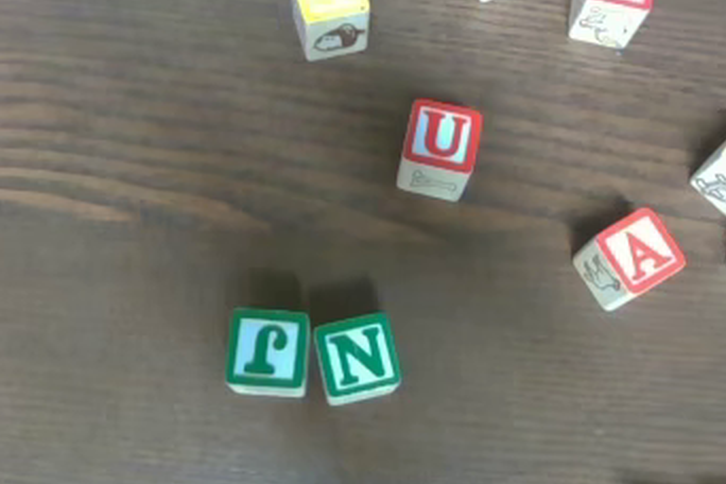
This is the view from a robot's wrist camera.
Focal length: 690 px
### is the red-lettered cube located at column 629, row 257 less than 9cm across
Yes

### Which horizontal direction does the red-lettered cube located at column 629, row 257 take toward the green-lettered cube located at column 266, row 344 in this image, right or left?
Left

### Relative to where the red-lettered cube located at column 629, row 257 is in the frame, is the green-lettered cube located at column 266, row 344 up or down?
Down

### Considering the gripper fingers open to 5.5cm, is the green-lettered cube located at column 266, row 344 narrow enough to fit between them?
Yes

